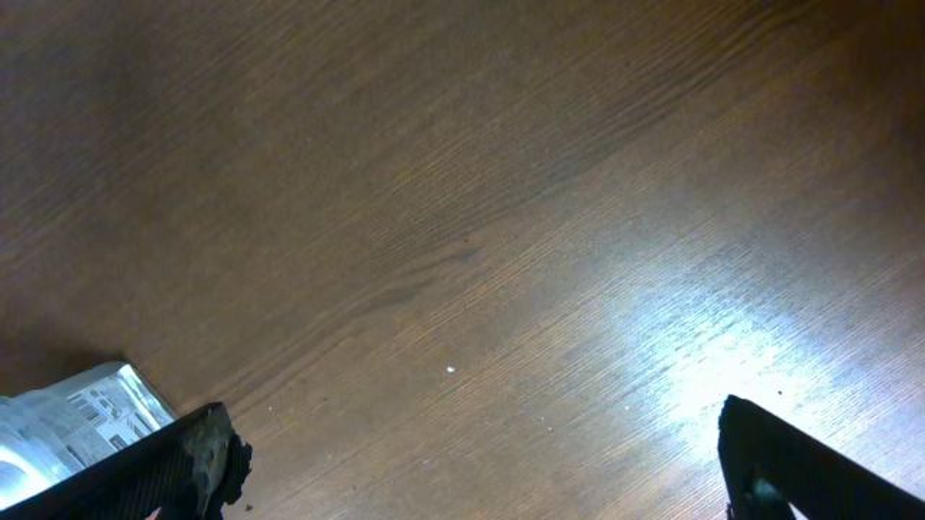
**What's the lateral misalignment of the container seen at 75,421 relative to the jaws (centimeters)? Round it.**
21cm to the left

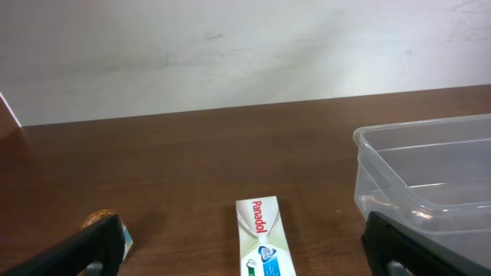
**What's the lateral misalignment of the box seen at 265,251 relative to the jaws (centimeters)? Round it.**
2cm to the right

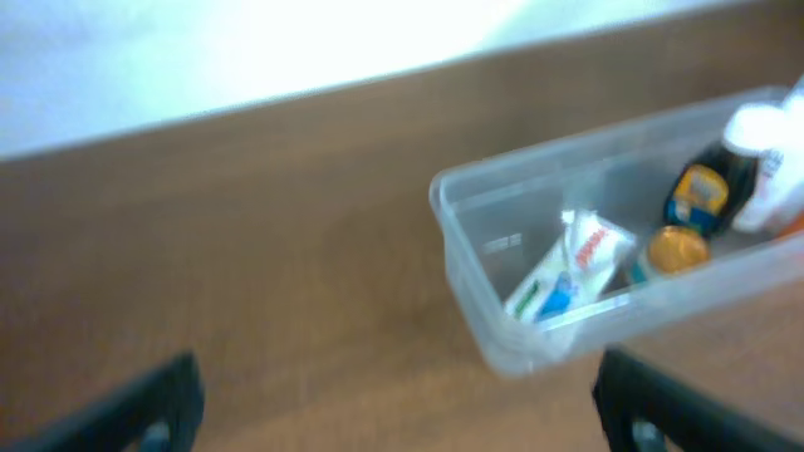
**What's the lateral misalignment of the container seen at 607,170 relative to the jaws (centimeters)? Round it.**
17cm to the right

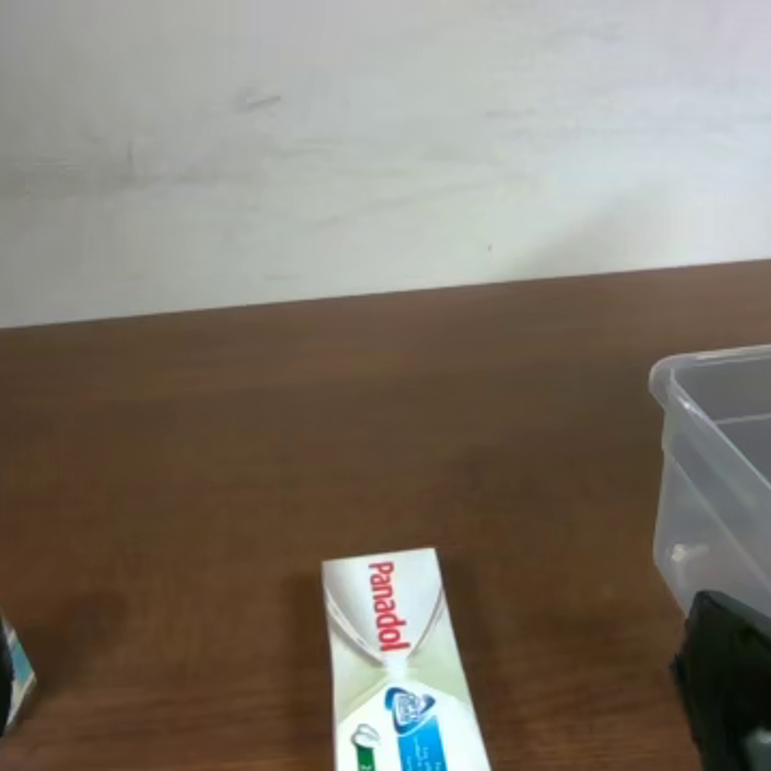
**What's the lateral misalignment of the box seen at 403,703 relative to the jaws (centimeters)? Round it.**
2cm to the right

